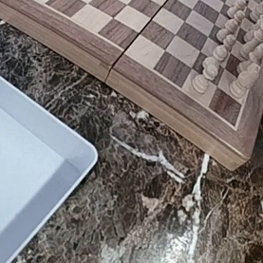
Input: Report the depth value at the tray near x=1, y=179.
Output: 21.3 cm or so.
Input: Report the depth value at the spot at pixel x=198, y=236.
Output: 25.0 cm or so.
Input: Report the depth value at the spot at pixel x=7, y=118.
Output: 23.7 cm or so.
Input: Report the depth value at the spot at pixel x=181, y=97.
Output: 27.9 cm or so.
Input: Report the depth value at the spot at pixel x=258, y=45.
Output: 30.3 cm or so.
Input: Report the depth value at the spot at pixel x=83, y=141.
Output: 21.1 cm or so.
